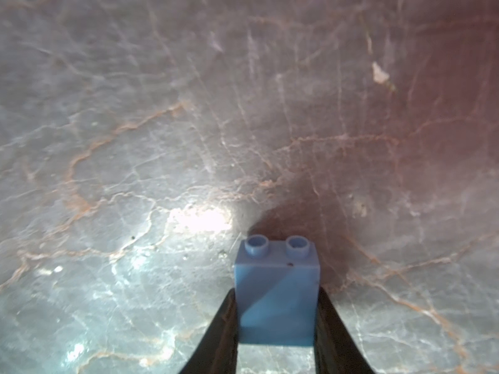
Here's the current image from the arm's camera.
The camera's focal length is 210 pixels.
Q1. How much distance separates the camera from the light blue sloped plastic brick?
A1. The camera is 7.7 cm from the light blue sloped plastic brick.

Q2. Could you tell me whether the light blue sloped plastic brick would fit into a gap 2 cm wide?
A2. nope

